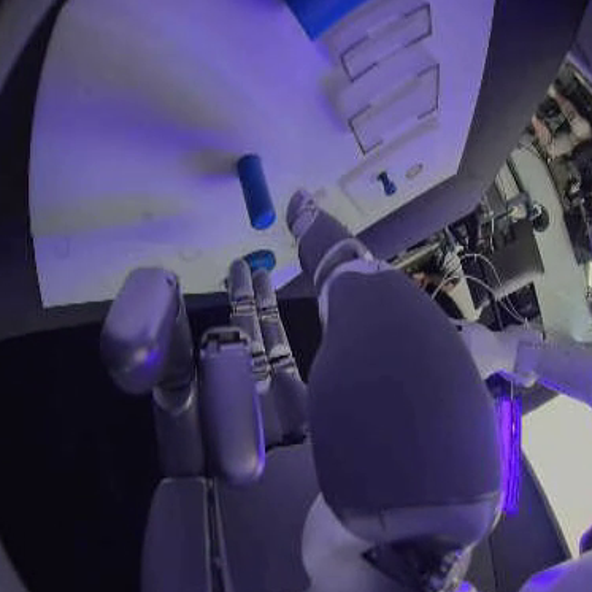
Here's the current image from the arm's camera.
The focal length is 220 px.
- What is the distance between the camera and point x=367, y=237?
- 39.2 centimeters
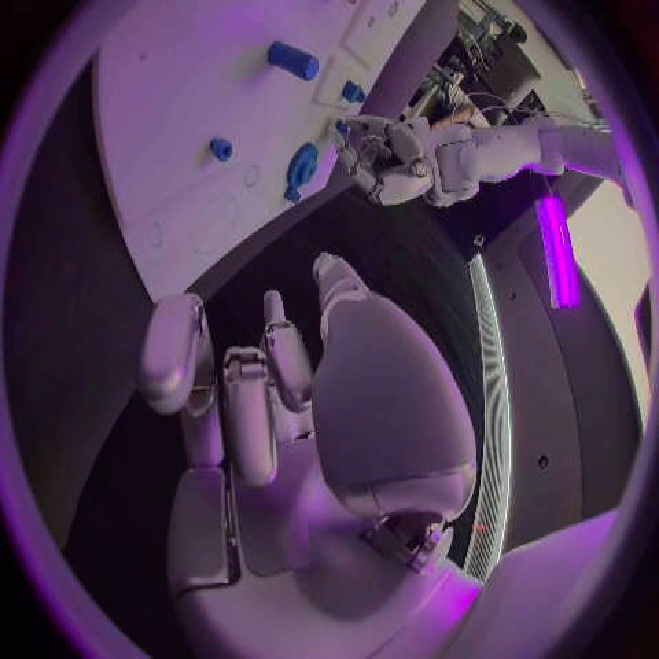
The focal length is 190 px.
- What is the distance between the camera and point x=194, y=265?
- 18.2 centimeters
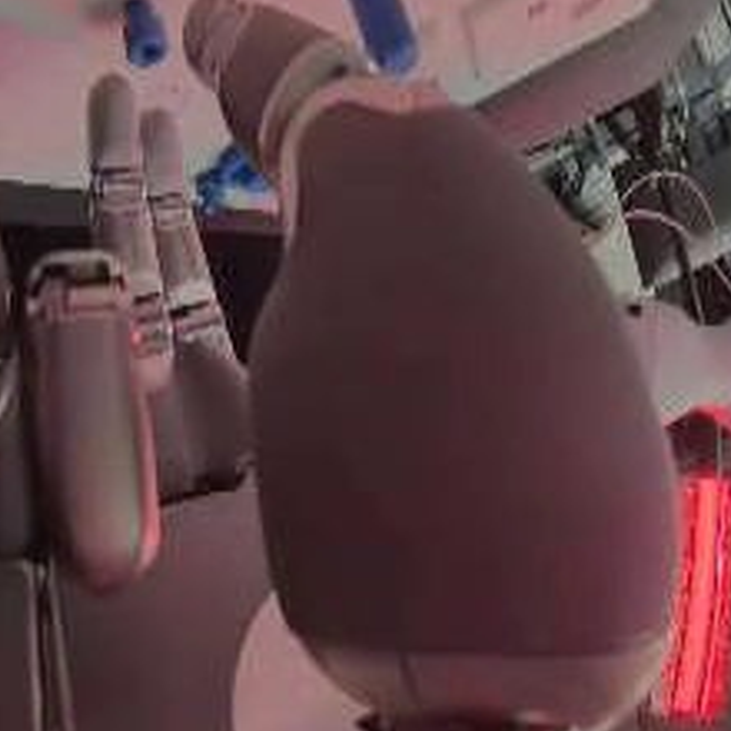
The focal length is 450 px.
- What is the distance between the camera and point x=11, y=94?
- 12.1 centimeters
